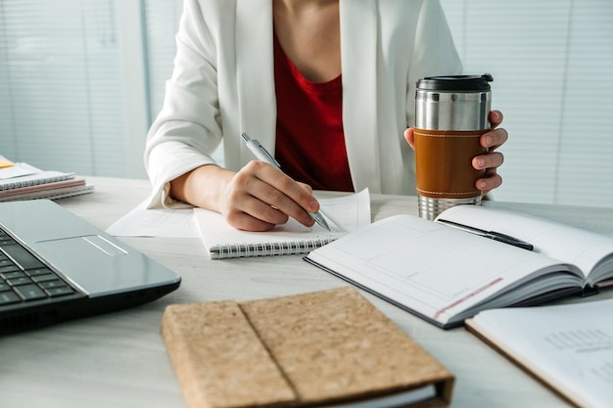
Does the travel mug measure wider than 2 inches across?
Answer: yep
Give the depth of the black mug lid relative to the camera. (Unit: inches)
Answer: about 42 inches
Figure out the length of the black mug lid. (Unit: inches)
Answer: about 3 inches
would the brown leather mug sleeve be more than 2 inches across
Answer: yep
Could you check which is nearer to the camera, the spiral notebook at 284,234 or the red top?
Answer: the spiral notebook
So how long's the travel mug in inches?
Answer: about 6 inches
